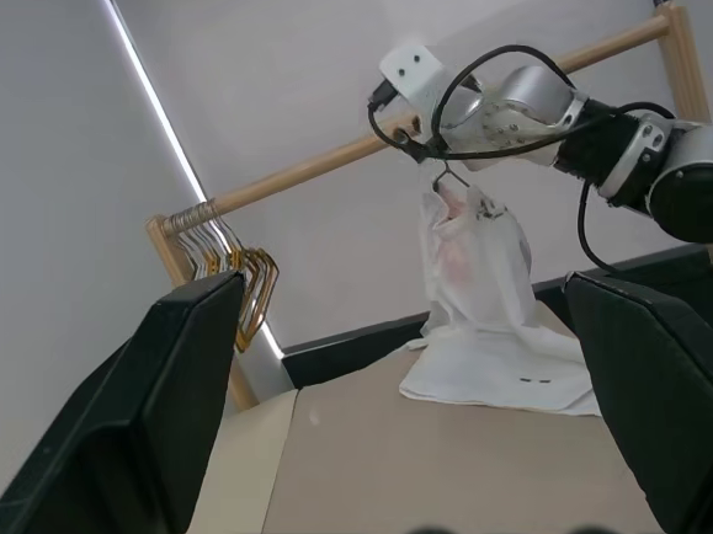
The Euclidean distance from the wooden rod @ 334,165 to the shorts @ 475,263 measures 248mm.
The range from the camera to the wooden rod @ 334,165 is 703mm.
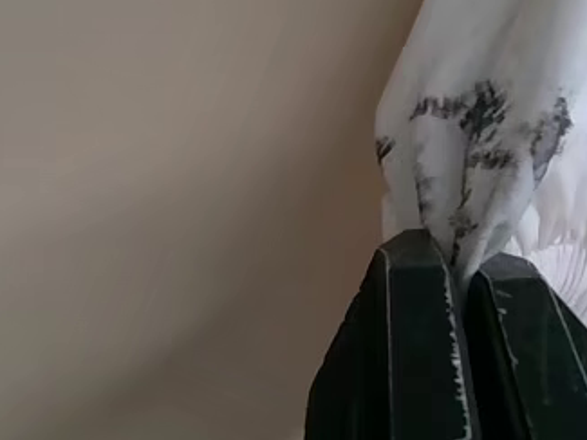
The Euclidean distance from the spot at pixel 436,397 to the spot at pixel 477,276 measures 19mm.
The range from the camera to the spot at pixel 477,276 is 75mm.
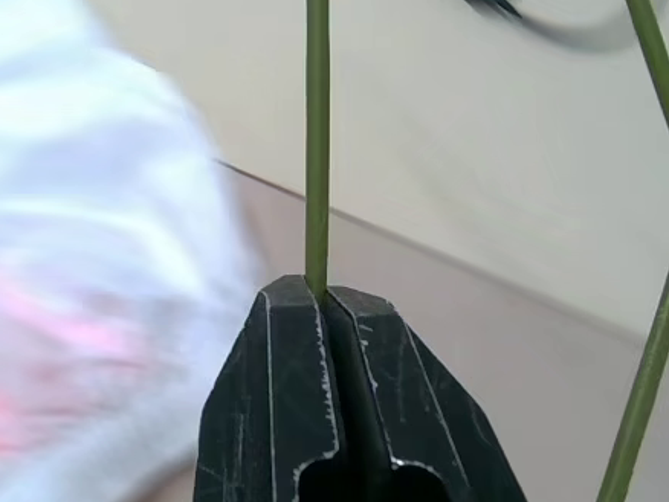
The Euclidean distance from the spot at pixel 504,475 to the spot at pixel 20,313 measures 189mm.
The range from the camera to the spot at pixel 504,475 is 62mm.
